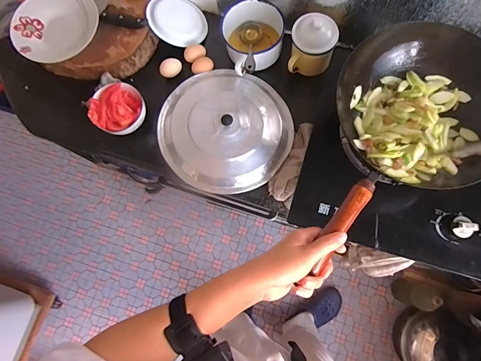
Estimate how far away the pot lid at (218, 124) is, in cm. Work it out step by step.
Opposite edges: (157, 131), (294, 131)
Actual size ≈ 31.8 cm
Size in pixels = 294 − 157 = 137 px
Focal length ≈ 310 px
Distance = focal length × actual size / size in pixels = 310 × 31.8 / 137 = 72.0 cm
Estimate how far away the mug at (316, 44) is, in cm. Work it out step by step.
Opposite edges: (313, 12), (313, 76)
Actual size ≈ 14.8 cm
Size in pixels = 76 − 12 = 64 px
Distance = focal length × actual size / size in pixels = 310 × 14.8 / 64 = 71.7 cm
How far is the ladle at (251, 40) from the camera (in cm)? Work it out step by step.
Opposite edges: (250, 22), (253, 71)
Actual size ≈ 11.4 cm
Size in pixels = √((253 − 250)² + (71 − 22)²) = 49 px
Distance = focal length × actual size / size in pixels = 310 × 11.4 / 49 = 72.1 cm
